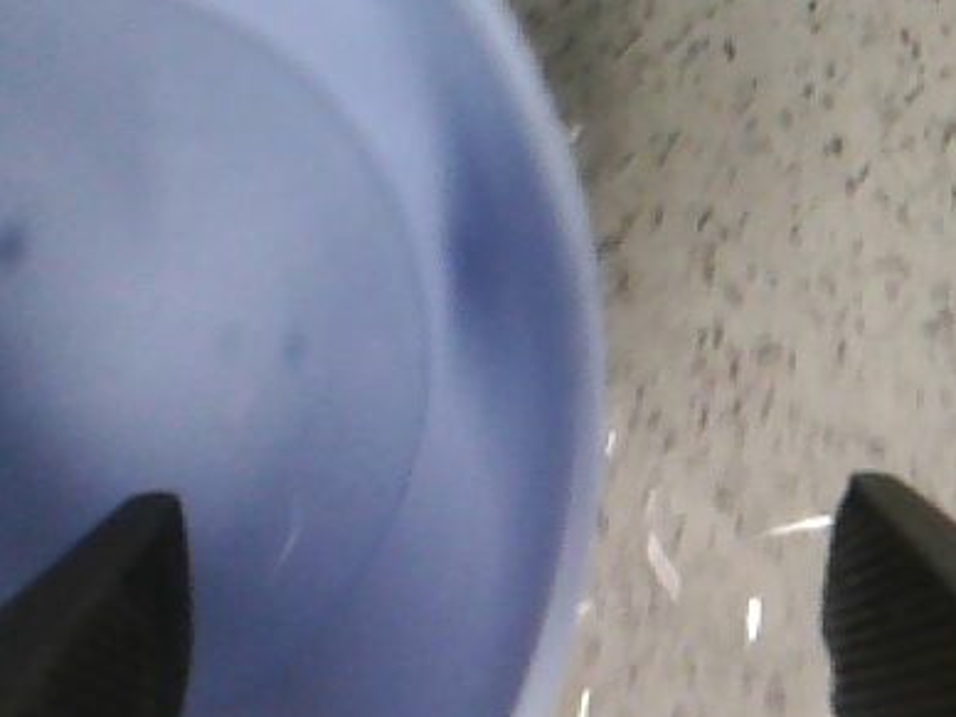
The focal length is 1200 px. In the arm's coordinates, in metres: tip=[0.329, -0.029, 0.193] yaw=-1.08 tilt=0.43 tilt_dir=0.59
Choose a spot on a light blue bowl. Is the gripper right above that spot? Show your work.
Light blue bowl: at (146, 161)
Spot straight below the gripper: (526, 573)
Offset right in the picture ≈ -0.056 m
Offset up in the picture ≈ 0.050 m
Picture right, in the arm's axes = (cos(yaw), sin(yaw)) = (cos(-1.08), sin(-1.08)) = (0.471, -0.882)
Picture up, in the arm's axes = (-sin(yaw), cos(yaw)) = (0.882, 0.471)
Move = offset right * picture right + offset up * picture up = -0.056 * (0.471, -0.882) + 0.050 * (0.882, 0.471) = (0.018, 0.073) m
Goal = tip + move = (0.329, -0.029) + (0.018, 0.073) = (0.347, 0.044) m
Distance to move = sqrt(0.018^2 + 0.073^2) = 0.075 m
Lined up (within 0.02 m)? 0.075 >= 0.02, so no
